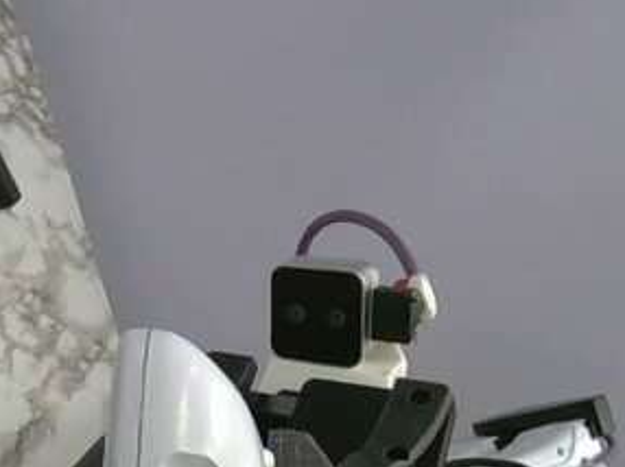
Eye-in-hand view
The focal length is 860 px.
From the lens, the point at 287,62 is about 0.82 m away.
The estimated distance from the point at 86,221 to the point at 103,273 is 0.05 m.
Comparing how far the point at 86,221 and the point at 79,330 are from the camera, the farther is the point at 86,221.
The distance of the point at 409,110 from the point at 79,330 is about 0.36 m.
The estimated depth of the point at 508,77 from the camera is 0.80 m.
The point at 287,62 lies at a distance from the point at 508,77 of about 0.20 m.
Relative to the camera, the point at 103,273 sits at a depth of 0.84 m.
